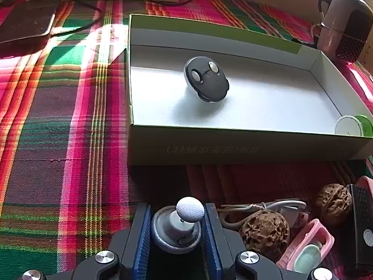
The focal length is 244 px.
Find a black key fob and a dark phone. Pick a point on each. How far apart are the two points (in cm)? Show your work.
Black key fob: pixel (207, 78), depth: about 18.4 cm
Dark phone: pixel (23, 22), depth: about 21.9 cm
Difference across the image: about 22.6 cm
Depth difference = 21.9 - 18.4 = 3.5 cm
Straight-line distance = sqrt(difference across the image^2 + depth difference^2) = sqrt(22.6^2 + 3.5^2) = 22.9 cm
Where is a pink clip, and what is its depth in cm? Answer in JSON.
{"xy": [308, 244], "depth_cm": 11.1}
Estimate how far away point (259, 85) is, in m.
0.229
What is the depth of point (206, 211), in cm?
11.0
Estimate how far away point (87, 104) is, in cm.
17.3
